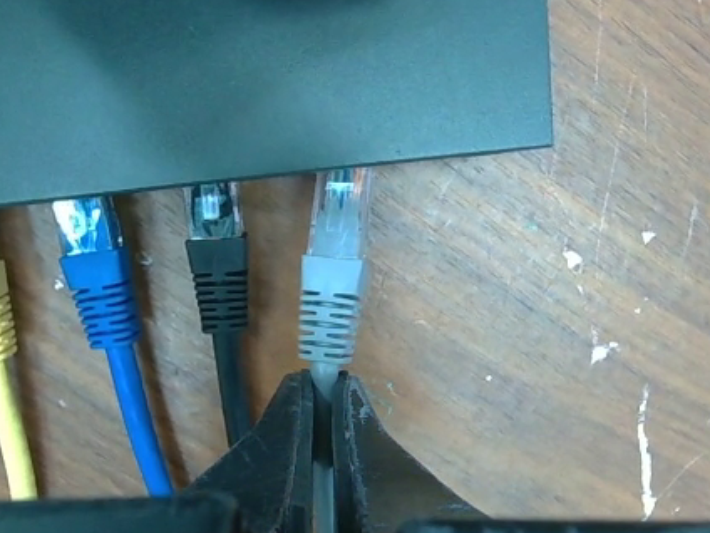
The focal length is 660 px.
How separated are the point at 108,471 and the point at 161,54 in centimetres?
10.4

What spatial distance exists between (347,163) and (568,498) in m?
0.111

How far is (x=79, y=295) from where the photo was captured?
0.142 metres

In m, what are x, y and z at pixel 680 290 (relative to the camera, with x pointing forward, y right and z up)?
(0.171, 0.083, -0.006)

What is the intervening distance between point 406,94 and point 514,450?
0.318 feet

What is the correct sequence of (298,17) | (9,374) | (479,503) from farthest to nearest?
(479,503)
(9,374)
(298,17)

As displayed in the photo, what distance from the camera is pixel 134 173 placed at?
0.425 feet

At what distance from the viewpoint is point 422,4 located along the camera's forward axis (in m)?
0.131

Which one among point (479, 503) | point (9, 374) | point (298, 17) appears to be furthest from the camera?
point (479, 503)

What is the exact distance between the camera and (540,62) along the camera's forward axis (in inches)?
5.27

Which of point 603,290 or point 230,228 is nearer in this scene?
point 230,228

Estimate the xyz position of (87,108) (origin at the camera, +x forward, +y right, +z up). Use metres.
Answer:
(0.128, -0.052, 0.031)

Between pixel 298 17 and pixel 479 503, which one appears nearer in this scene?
pixel 298 17

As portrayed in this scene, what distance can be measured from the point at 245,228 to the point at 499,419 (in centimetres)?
8.2

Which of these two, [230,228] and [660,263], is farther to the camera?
[660,263]

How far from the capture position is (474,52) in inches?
5.22

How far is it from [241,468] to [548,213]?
0.107 m

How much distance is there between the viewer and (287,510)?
7.3cm

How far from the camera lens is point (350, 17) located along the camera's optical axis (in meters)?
0.130

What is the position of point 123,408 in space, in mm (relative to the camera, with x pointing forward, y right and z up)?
(152, -55, -34)

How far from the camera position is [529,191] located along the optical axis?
0.164 meters

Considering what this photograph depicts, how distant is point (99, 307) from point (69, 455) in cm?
4.7

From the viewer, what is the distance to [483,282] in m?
0.166
